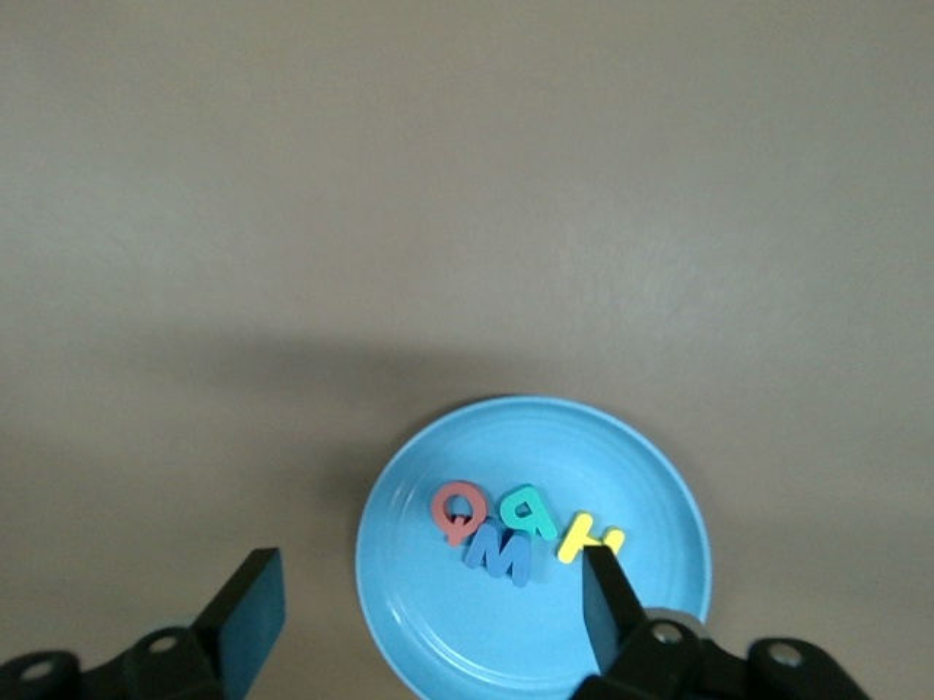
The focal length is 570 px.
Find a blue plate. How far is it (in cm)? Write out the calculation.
Location: (469, 635)
Opposite edges: (373, 634), (668, 463)
Size in pixels = √((668 - 373)² + (634 - 463)²) = 341 px
Physical size ≈ 19.5 cm
Depth = focal length · physical size / size in pixels = 570 · 19.5 / 341 = 32.6 cm
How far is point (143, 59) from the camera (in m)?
0.346
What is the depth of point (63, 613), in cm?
36.9
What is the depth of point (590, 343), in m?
0.328
